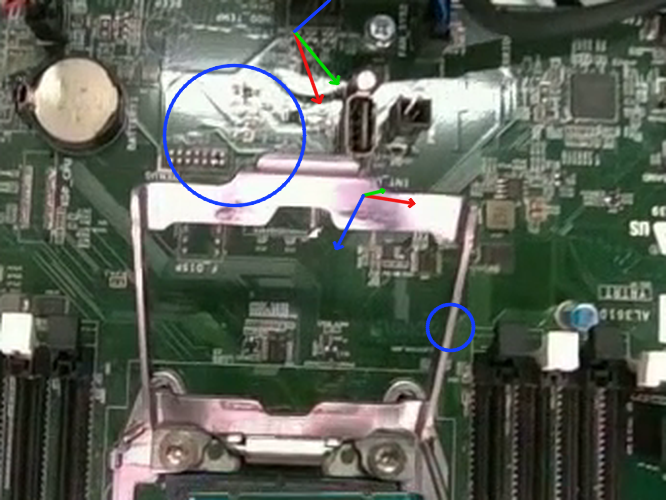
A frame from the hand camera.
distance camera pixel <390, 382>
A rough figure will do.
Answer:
18 centimetres from the camera.
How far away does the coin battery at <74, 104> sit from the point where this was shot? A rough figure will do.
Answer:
17 centimetres, roughly.
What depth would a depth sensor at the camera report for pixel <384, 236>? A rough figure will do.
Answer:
I'd say 18 centimetres.
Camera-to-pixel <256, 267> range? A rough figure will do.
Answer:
I'd say 18 centimetres.
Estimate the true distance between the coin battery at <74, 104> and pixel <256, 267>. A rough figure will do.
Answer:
Looks like 6 centimetres.
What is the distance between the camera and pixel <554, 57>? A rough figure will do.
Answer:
It's about 19 centimetres away.
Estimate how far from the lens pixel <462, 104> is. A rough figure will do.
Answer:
19 centimetres, roughly.
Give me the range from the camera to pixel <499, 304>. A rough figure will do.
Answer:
I'd say 18 centimetres.
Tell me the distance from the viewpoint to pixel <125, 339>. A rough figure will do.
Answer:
Estimated at 17 centimetres.
